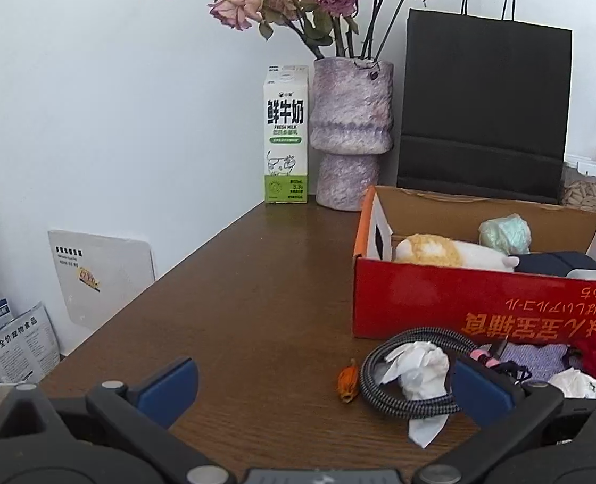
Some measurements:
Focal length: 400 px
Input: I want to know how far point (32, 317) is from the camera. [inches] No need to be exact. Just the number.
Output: 46
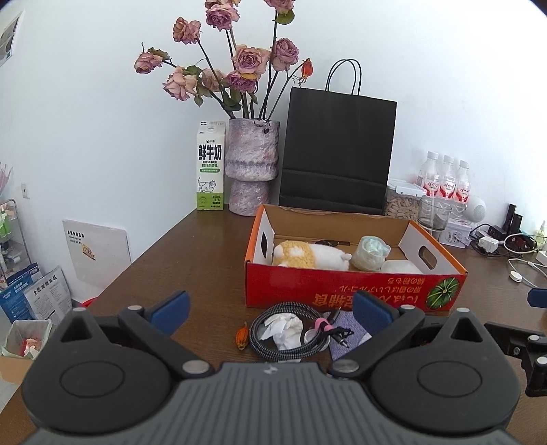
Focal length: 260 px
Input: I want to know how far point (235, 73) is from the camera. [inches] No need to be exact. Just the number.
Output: 17
